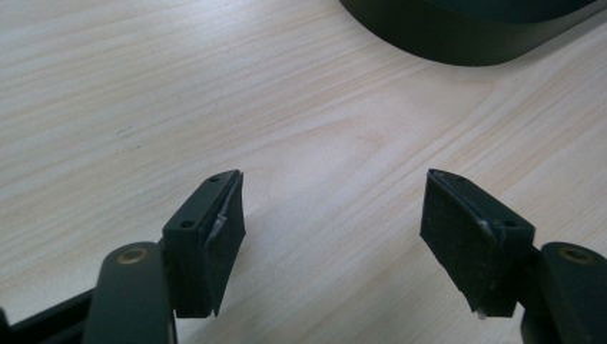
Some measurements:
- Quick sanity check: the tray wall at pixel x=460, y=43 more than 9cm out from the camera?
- yes
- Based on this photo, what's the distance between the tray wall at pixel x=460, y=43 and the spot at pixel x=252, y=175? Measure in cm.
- 12.7cm
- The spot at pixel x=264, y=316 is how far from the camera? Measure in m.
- 0.114m
